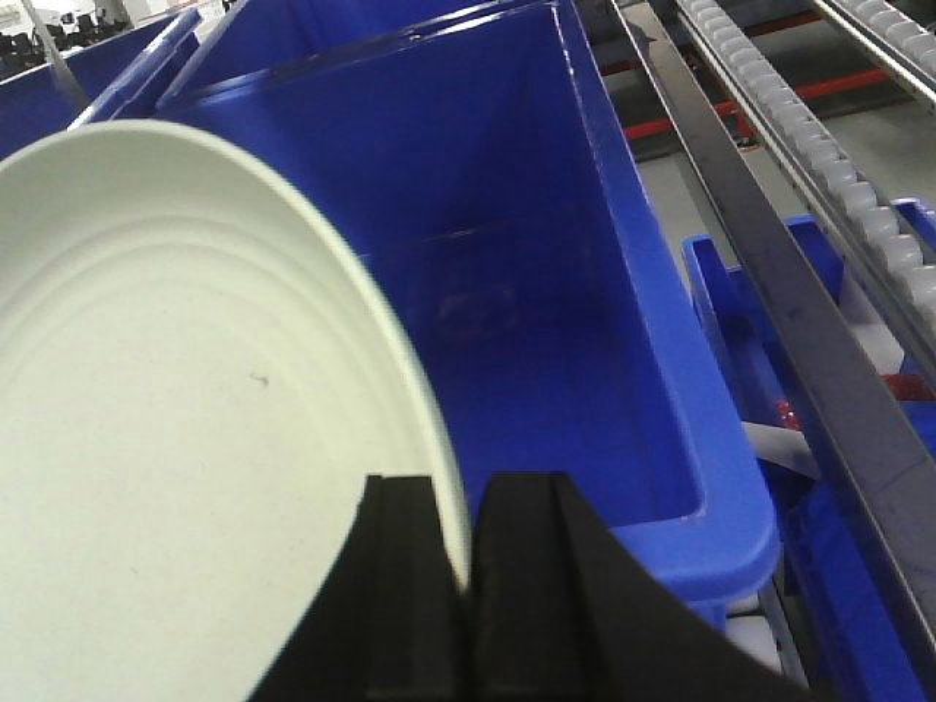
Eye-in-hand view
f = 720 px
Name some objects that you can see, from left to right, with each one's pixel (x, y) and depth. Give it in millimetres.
blue plastic bin: [144, 60], 639 mm
blue plastic bin: [478, 164], 605 mm
metal roller track: [881, 473], 348 mm
metal roller track: [885, 255], 500 mm
metal roller track: [894, 41], 729 mm

